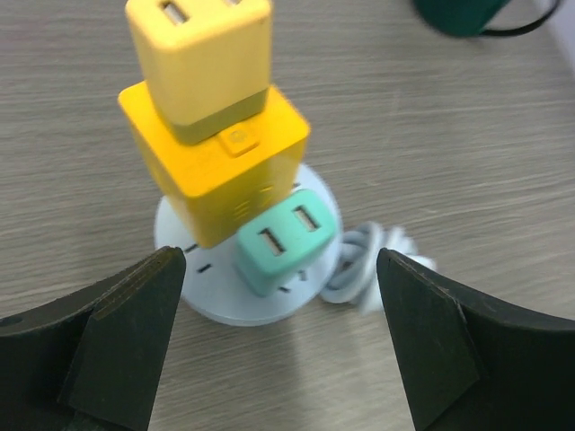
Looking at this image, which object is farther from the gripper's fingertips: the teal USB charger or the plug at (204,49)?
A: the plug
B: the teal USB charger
A: the plug
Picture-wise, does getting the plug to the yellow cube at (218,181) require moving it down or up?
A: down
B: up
A: down
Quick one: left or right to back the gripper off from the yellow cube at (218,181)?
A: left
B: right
B: right
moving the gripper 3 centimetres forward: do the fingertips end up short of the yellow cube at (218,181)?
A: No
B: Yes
A: No
